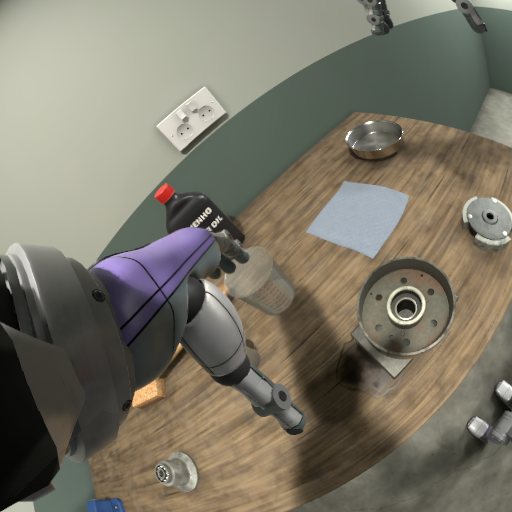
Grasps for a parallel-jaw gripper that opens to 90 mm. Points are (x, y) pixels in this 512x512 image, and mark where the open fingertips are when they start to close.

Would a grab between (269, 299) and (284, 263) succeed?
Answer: Yes

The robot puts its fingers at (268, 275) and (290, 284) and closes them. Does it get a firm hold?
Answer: Yes

